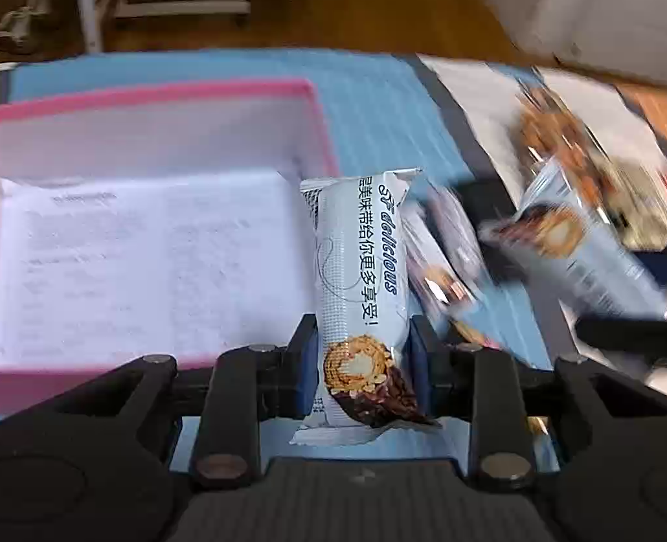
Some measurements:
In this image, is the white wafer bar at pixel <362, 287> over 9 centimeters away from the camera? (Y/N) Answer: Y
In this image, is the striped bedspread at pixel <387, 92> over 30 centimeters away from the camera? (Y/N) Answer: Y
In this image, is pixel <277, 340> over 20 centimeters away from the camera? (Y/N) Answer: Y
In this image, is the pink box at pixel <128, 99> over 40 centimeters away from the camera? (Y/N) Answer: N
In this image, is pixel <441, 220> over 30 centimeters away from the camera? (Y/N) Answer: Y
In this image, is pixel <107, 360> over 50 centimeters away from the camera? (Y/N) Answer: N
